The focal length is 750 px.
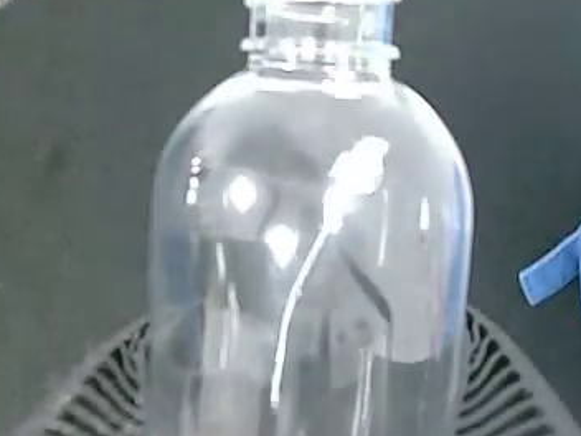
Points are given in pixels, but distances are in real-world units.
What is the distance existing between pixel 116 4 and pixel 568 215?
0.25m

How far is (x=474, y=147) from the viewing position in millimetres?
335

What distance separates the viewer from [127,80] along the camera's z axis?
0.37 meters

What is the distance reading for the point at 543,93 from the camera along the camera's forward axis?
339 millimetres

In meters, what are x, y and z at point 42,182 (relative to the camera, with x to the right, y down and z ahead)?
(-0.116, -0.017, 0.360)

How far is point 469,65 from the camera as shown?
35.0 centimetres

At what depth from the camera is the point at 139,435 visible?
0.12 m

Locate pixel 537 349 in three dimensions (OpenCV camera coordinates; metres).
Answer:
(0.100, 0.053, 0.302)

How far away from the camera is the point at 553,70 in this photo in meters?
0.34

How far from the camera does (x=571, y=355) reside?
11.78 inches

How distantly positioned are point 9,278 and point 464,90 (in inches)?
8.84

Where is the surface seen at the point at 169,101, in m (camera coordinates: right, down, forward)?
(-0.059, -0.056, 0.366)

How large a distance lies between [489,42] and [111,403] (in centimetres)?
28.5

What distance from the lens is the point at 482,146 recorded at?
33.5cm

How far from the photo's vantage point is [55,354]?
331 millimetres
